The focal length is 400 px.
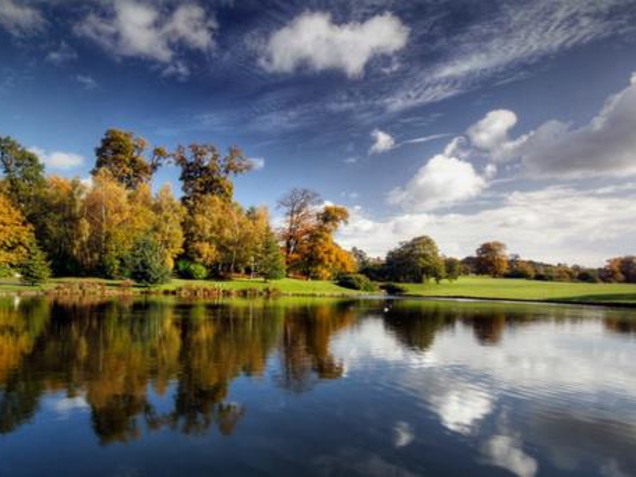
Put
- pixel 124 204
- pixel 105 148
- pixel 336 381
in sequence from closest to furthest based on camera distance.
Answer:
1. pixel 336 381
2. pixel 124 204
3. pixel 105 148

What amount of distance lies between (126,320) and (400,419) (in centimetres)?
1673

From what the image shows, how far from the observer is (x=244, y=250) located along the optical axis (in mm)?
53705

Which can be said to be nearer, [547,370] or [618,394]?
[618,394]

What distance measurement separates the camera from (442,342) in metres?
17.9

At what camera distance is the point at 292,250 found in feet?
207

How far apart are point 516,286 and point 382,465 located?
6624 cm

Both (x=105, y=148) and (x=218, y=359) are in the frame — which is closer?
(x=218, y=359)

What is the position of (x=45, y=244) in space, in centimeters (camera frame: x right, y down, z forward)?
(-3256, 77, 4457)

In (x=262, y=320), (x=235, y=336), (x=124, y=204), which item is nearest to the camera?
(x=235, y=336)

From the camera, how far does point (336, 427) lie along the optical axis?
7496 mm

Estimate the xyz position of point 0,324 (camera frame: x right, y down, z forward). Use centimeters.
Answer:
(-1440, 390, 1675)

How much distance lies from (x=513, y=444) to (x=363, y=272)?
7389 centimetres

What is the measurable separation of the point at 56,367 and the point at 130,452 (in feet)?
20.2

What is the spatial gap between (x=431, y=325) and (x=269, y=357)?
1326 cm

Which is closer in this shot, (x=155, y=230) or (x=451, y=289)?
(x=155, y=230)

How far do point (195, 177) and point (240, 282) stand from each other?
19.5m

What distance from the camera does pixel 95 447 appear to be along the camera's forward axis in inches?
235

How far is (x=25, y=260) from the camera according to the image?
127 ft

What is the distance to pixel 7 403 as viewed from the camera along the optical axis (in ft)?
24.7

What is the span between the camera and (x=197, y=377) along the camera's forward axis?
33.4 ft

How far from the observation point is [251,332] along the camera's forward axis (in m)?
18.3

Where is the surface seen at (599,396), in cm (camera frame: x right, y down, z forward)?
(685, 390, 1051)
